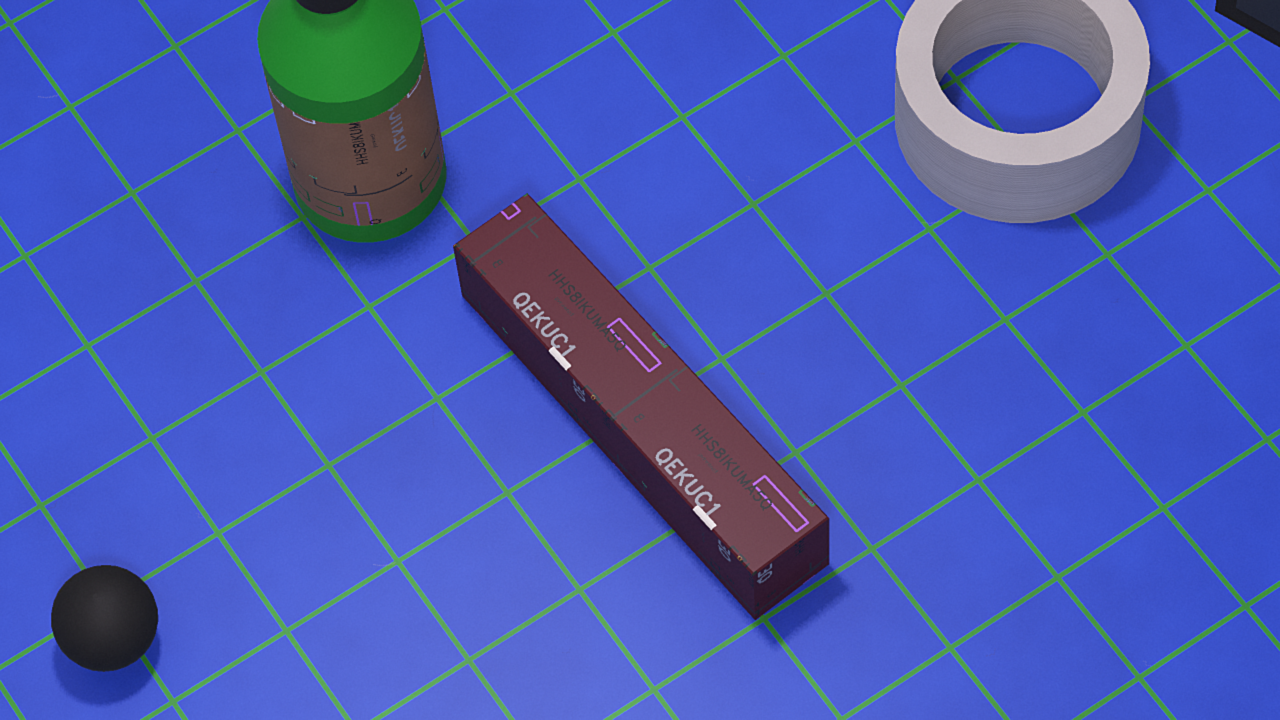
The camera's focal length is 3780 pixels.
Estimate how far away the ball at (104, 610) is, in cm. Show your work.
Physical size ≈ 4.2 cm
Edge pixels: (104, 565), (104, 671)
Size in pixels = 671 − 565 = 106 px
Depth = focal length × physical size / size in pixels = 3780 × 4.2 / 106 = 149.8 cm
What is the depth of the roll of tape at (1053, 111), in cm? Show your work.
Physical size ≈ 10.4 cm
Edge pixels: (895, 111), (1142, 111)
Size in pixels = 1142 − 895 = 247 px
Depth = focal length × physical size / size in pixels = 3780 × 10.4 / 247 = 159.2 cm
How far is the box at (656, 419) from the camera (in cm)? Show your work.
Physical size ≈ 20.1 cm
Edge pixels: (481, 225), (803, 582)
Size in pixels = √((803 − 481)² + (582 − 225)²) = 481 px
Depth = focal length × physical size / size in pixels = 3780 × 20.1 / 481 = 158.0 cm
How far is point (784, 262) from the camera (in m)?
1.603
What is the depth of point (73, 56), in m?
1.668
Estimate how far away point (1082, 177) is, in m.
1.584
